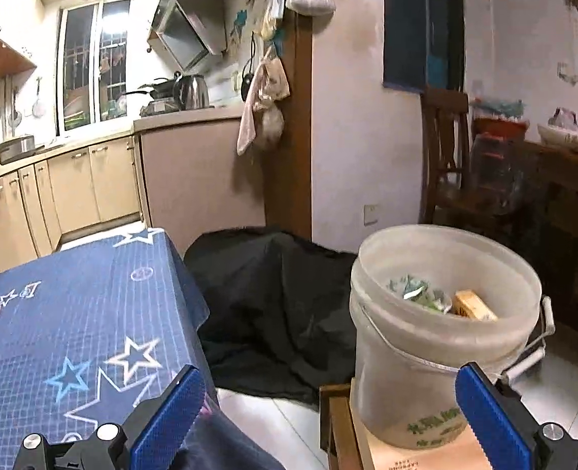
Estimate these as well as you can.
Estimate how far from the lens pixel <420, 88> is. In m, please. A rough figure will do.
1.23 metres.
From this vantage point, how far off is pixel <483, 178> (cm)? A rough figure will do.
142 centimetres.
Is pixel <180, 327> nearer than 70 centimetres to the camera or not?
Yes.
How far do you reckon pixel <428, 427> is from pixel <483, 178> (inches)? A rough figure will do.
59 inches.
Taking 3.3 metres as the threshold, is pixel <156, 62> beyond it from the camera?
No.
